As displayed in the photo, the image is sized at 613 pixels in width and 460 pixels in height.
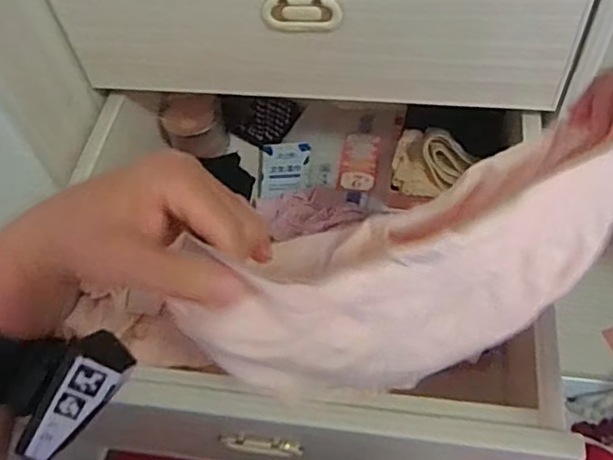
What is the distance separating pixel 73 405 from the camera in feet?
1.01

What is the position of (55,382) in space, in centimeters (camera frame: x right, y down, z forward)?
(-12.7, 7.7, 30.6)

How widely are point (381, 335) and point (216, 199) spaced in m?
0.10

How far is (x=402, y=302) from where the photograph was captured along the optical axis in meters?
0.27

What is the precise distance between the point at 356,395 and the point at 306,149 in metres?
0.43

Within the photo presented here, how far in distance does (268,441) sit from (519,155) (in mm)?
317

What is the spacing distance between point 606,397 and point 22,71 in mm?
971

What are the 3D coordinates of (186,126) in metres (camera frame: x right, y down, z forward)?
(-0.154, -0.133, 0.773)

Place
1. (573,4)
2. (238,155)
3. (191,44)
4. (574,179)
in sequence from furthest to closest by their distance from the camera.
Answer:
(238,155), (191,44), (573,4), (574,179)

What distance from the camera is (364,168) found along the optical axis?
78.2 centimetres

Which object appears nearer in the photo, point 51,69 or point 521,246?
point 521,246

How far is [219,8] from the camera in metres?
0.61

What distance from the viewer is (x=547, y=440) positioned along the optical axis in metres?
0.42

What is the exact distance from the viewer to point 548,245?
0.901 feet

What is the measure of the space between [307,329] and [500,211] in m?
0.10

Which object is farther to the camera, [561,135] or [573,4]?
[573,4]

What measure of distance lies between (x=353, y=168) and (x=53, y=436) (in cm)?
54.0

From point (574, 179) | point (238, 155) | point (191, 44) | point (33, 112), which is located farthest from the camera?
point (238, 155)

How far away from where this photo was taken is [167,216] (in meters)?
0.28

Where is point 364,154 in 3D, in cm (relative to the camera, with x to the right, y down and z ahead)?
(7.6, -10.0, 79.1)

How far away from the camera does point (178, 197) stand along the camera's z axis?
276mm

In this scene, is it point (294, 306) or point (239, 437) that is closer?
point (294, 306)

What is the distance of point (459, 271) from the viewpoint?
10.62 inches
